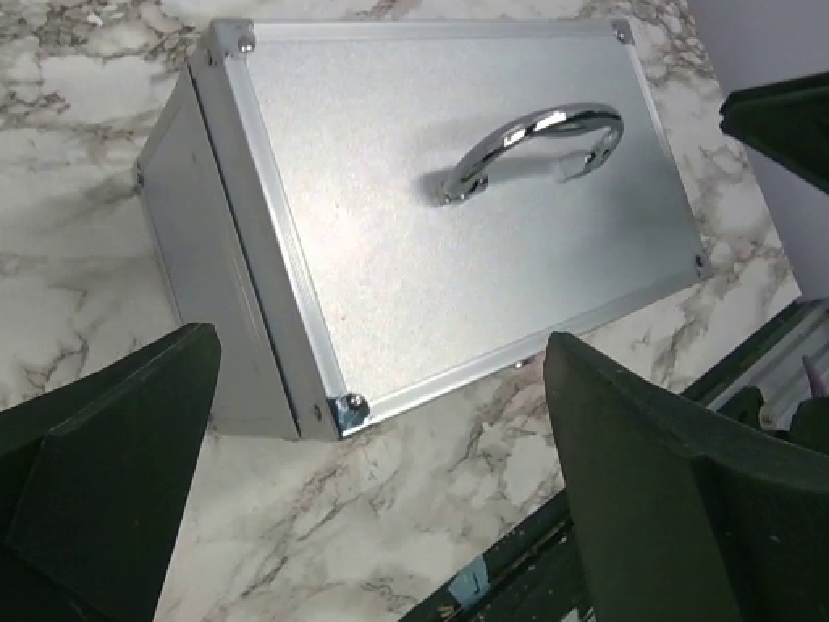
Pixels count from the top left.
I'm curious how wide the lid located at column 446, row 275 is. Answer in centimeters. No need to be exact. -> That'd be about 15 cm.
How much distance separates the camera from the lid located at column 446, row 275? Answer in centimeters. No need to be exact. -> 26 cm, roughly.
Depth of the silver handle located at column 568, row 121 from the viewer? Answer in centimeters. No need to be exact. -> Roughly 25 cm.
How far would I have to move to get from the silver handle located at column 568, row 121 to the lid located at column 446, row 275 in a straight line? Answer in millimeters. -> 78 mm
